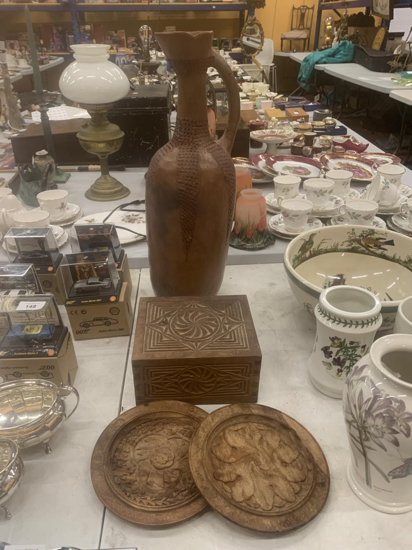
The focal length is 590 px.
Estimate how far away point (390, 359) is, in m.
0.817
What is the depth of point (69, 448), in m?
0.905
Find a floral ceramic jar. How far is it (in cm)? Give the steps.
Position in the image: (341, 335)
Edge pixels: (323, 392), (357, 286)
Size in pixels = √((357 − 323)² + (392 − 286)²) = 111 px
Physical size ≈ 17.6 cm
Depth = focal length × physical size ÷ size in pixels = 590 × 17.6 ÷ 111 = 93.5 cm
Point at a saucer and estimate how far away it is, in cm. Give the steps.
Position in the image: (345, 222)
Edge pixels: (327, 220), (385, 224)
Size in pixels = √((385 − 327)² + (224 − 220)²) = 58 px
Physical size ≈ 13.6 cm
Depth = focal length × physical size ÷ size in pixels = 590 × 13.6 ÷ 58 = 138.3 cm
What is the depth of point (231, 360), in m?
0.933
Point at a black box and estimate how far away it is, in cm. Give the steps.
Position in the image: (142, 124)
Edge pixels: (128, 165), (155, 84)
Size in pixels = √((155 − 128)² + (165 − 84)²) = 85 px
Physical size ≈ 25.5 cm
Depth = focal length × physical size ÷ size in pixels = 590 × 25.5 ÷ 85 = 177.0 cm
